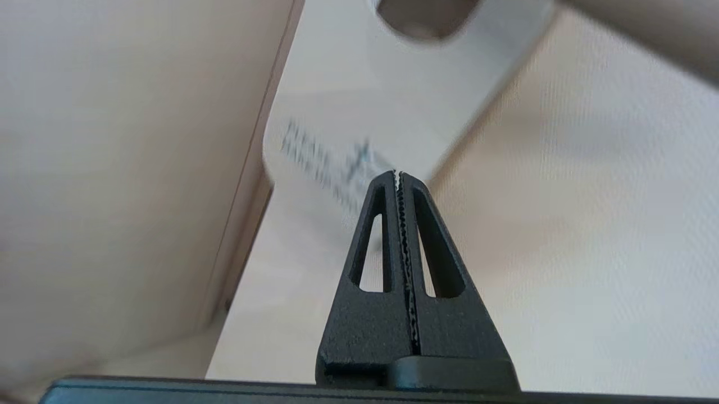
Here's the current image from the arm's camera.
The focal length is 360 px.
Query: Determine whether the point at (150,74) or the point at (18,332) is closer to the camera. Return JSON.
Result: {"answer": "point at (150,74)"}
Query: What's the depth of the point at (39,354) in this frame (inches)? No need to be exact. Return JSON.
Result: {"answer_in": 28}
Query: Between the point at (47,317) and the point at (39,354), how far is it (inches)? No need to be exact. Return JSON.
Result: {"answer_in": 4}
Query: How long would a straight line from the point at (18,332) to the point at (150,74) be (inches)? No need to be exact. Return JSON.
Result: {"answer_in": 21}
